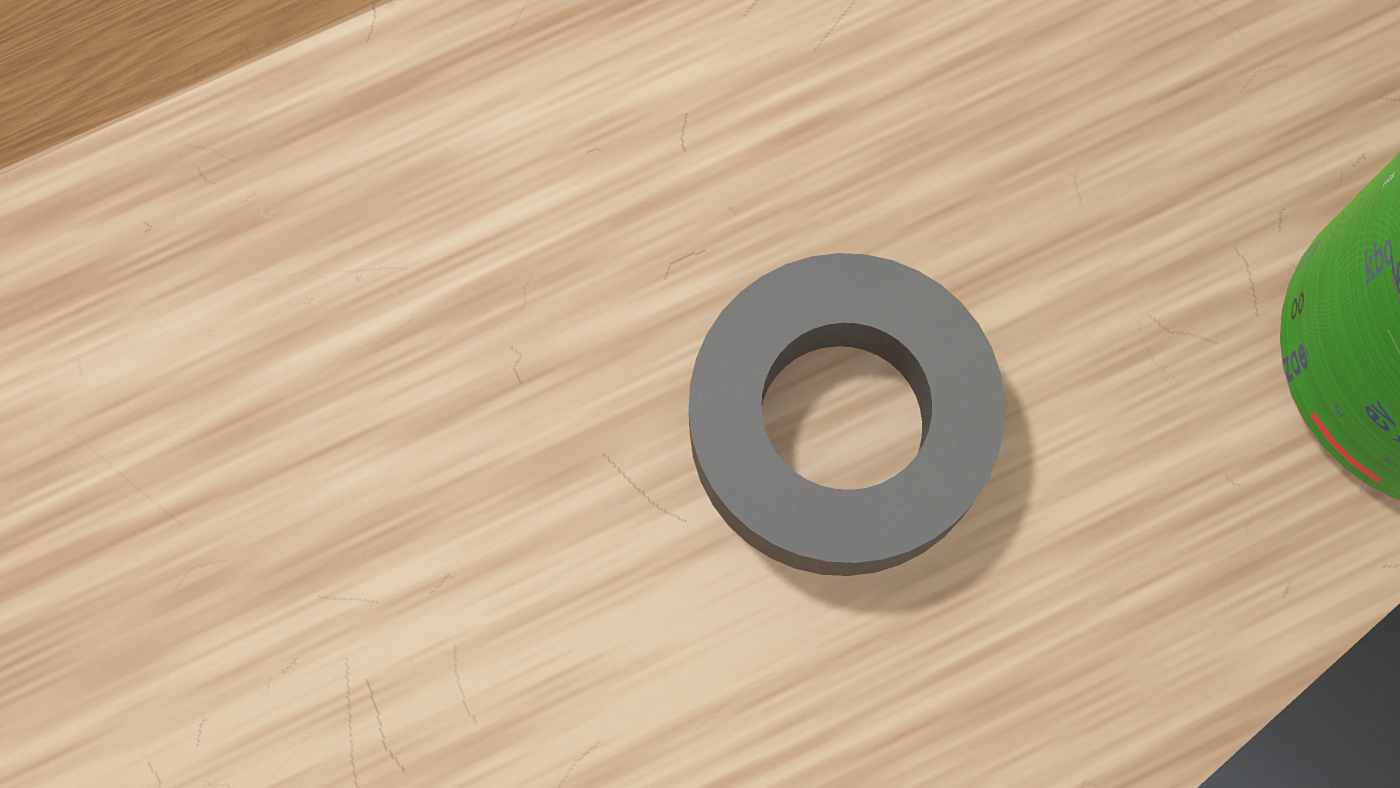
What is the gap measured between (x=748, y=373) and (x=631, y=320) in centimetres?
3.3

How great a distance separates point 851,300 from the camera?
1.288 ft

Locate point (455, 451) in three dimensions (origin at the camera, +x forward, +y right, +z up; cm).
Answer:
(40.6, -4.8, -1.1)

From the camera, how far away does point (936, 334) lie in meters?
0.391

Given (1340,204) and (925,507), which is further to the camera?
(1340,204)

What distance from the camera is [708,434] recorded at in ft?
1.270

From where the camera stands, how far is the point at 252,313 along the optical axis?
16.24 inches

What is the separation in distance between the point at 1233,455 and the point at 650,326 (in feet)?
0.384

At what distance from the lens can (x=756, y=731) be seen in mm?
394

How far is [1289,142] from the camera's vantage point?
1.374 feet

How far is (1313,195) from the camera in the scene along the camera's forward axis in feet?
1.366

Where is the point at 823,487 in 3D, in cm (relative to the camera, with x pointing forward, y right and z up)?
(38.5, 2.3, -1.7)

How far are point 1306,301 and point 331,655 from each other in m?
0.196

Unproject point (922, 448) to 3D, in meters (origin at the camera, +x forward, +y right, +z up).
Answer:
(0.386, 0.041, -0.010)

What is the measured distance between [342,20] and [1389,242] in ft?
0.696

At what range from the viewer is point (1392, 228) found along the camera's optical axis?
1.112 ft

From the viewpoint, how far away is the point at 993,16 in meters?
0.425

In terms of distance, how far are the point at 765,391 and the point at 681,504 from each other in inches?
1.08

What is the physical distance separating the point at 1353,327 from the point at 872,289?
8.8 cm

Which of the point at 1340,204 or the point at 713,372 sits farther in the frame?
the point at 1340,204
